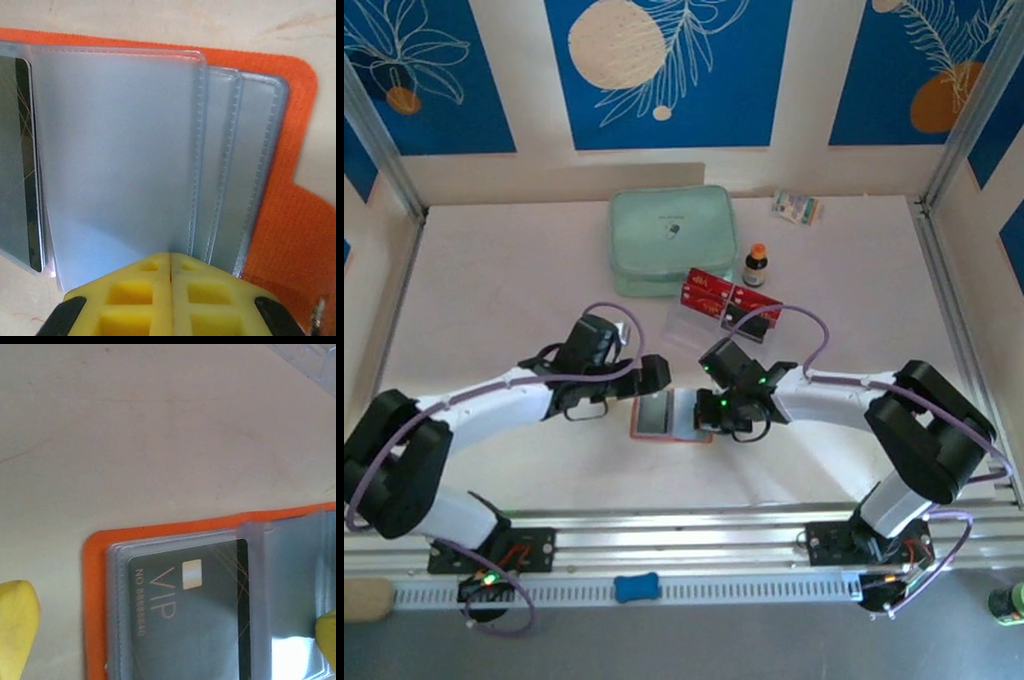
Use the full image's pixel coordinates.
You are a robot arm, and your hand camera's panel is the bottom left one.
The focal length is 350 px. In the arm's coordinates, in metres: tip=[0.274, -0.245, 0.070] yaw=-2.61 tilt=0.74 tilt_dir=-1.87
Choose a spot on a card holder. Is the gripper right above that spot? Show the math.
Card holder: at (213, 602)
Going straight down, the gripper lands at: (142, 563)
Offset right in the image ~ 0.033 m
Offset up in the image ~ -0.021 m
Image right, in the arm's axes = (cos(yaw), sin(yaw)) = (cos(-2.61), sin(-2.61)) = (-0.862, -0.507)
Image up, in the arm's axes = (-sin(yaw), cos(yaw)) = (0.507, -0.862)
Move = offset right * image right + offset up * image up = 0.033 * (-0.862, -0.507) + (-0.021) * (0.507, -0.862) = (-0.039, 0.001) m
New position = tip + move = (0.274, -0.245) + (-0.039, 0.001) = (0.235, -0.244) m
Length of the move = sqrt((-0.039)**2 + 0.001**2) = 0.039 m
Lined up (within 0.02 m)? 0.039 >= 0.02, so no
